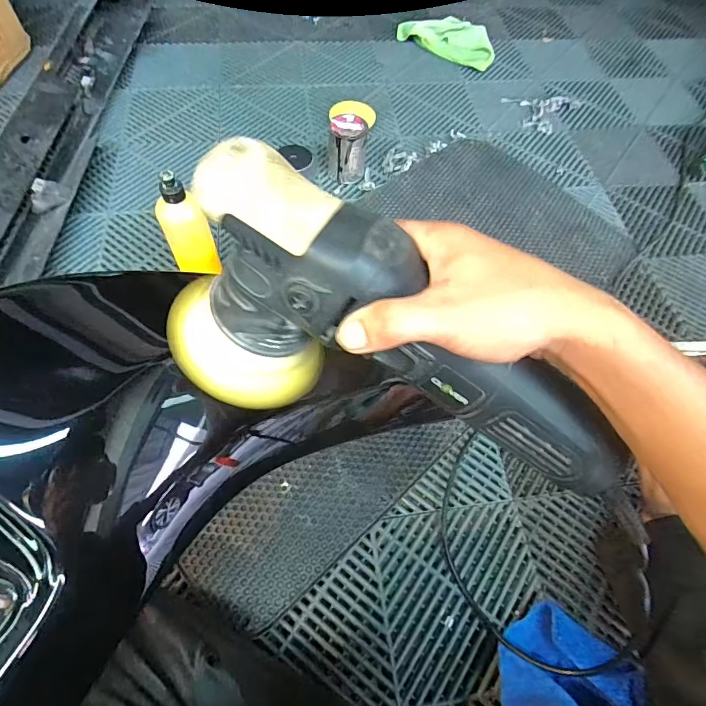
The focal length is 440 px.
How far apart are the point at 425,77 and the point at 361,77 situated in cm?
15.5

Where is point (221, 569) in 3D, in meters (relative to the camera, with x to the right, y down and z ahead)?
(-0.156, 0.257, 0.522)

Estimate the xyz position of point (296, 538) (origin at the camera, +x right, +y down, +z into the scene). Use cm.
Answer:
(-7.0, 23.1, 54.6)

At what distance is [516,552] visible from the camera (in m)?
0.563

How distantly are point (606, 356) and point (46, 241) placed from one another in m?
0.852

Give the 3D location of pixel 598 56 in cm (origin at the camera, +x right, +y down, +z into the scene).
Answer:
(64.4, -77.6, 115.0)

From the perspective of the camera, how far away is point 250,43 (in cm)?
109.5

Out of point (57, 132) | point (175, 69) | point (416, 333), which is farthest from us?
point (175, 69)

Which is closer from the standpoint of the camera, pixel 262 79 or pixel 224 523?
pixel 224 523

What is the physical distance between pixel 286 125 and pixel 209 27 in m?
0.418

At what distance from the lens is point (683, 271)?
0.794 meters

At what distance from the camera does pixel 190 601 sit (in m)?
0.501

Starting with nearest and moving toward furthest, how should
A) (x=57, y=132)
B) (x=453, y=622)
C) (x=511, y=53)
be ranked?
(x=453, y=622) → (x=57, y=132) → (x=511, y=53)

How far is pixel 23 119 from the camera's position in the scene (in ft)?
2.678

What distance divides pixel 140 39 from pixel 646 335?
51.16 inches

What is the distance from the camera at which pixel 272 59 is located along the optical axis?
3.510 feet

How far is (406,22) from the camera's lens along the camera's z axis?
112.7cm

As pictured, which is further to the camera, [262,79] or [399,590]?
[262,79]

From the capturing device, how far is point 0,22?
930 millimetres

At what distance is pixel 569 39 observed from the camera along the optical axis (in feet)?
3.849

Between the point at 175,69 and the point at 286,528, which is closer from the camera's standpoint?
the point at 286,528

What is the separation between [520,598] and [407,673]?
0.161 m

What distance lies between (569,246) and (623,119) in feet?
1.589
